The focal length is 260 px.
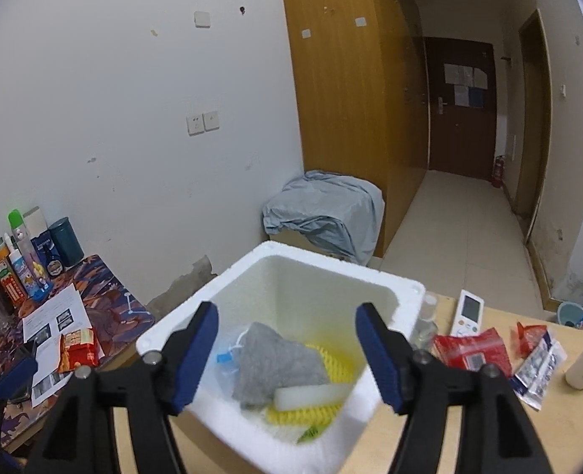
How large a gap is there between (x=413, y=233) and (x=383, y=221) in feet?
1.82

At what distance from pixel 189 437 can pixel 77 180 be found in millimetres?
855

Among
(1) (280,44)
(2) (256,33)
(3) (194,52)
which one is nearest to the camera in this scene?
(3) (194,52)

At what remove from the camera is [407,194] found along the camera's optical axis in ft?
7.05

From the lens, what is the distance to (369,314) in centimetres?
10.5

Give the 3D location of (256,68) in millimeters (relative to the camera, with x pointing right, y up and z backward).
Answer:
(-187, 914, -1180)

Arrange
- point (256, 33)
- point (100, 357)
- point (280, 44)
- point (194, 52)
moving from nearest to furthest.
point (100, 357), point (194, 52), point (256, 33), point (280, 44)

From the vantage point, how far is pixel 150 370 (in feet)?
0.21

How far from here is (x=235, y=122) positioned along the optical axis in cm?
117.5

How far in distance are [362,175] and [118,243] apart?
1.37 m

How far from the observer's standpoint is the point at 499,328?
11.40 inches

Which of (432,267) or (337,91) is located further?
(432,267)

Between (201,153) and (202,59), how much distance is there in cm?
45.5

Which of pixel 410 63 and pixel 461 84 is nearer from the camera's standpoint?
pixel 410 63

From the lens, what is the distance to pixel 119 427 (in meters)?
0.22

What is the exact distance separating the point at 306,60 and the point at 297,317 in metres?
1.59

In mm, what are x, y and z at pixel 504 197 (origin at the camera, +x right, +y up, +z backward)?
(2718, 511, -2439)

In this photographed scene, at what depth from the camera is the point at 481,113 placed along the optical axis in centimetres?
253.9

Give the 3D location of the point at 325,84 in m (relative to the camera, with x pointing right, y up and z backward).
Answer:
(0.209, 0.923, -1.366)

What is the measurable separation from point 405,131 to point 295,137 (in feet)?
2.92

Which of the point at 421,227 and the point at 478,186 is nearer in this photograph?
the point at 421,227

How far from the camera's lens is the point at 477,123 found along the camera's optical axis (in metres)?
2.66

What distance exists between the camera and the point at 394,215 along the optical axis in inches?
72.12
